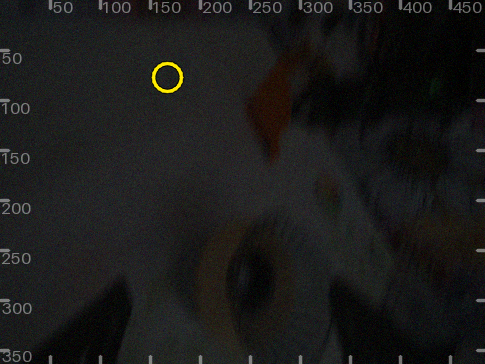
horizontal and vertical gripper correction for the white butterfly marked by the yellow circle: left: 0.109 m and up: 0.069 m
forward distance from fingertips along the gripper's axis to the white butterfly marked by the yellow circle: 0.345 m
